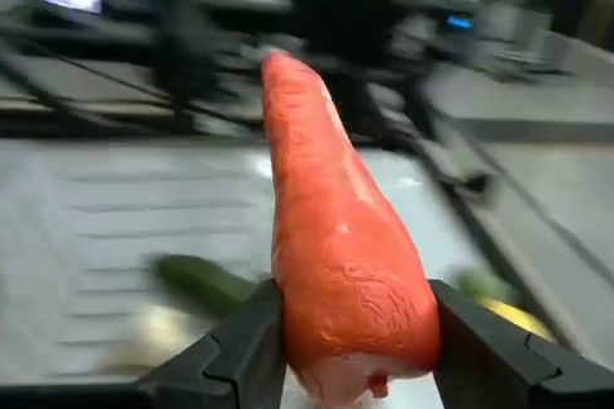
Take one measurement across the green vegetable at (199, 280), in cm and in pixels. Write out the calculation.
True size ≈ 3.7 cm
Endpoints: (190, 299), (210, 261)
Size in the image = √((210 - 190)² + (299 - 261)²) = 43 px
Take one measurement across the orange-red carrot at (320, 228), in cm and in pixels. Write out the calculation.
True size ≈ 3.3 cm
Endpoints: (274, 236), (396, 215)
Size in the image = √((396 - 274)² + (236 - 215)²) = 124 px
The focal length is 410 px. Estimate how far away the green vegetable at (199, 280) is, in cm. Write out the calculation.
Depth = focal length × true size / size in the image = 410 × 3.7 / 43 = 35.3 cm
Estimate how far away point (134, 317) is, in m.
0.356
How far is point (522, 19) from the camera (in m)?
4.095
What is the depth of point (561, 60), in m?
4.192
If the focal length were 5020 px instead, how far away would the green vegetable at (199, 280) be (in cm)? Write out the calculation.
Depth = focal length × true size / size in the image = 5020 × 3.7 / 43 = 432.0 cm
